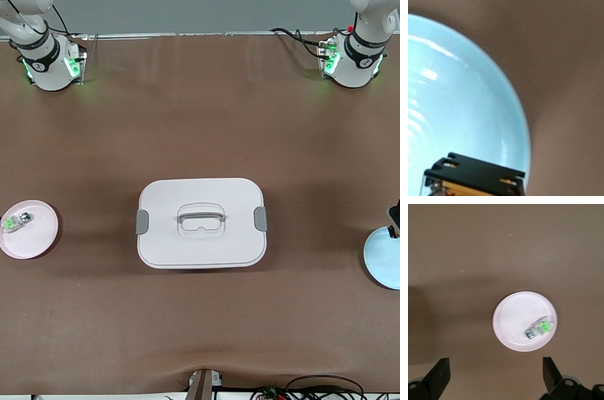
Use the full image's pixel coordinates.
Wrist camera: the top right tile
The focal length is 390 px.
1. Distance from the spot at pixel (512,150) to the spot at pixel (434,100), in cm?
6.3 cm.
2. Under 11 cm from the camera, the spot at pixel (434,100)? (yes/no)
No.
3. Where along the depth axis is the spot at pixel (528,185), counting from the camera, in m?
0.281 m.
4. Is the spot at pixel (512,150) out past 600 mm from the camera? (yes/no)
No.
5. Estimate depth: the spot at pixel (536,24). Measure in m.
0.261 m.
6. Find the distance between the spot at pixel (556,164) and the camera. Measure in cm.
28.0 cm.
